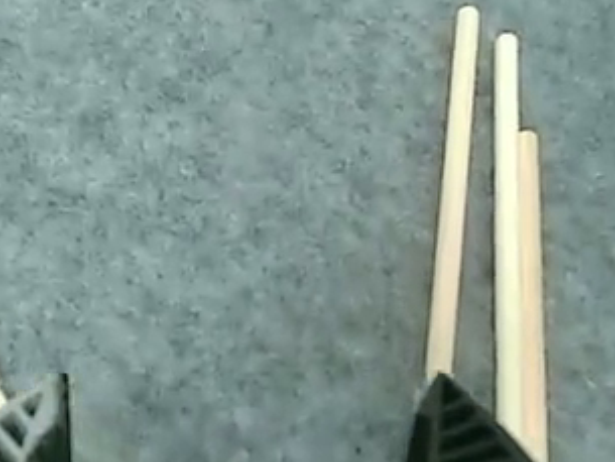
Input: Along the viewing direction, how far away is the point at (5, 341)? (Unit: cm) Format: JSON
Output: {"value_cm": 17.5}
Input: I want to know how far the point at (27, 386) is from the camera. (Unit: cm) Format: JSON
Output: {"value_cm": 17.4}
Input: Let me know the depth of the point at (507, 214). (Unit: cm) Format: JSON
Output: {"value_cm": 22.4}
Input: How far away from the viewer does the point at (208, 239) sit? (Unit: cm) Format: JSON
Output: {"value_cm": 19.9}
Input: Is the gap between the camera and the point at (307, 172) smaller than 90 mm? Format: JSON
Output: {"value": false}
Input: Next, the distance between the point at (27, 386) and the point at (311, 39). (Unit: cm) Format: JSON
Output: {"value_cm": 10.9}
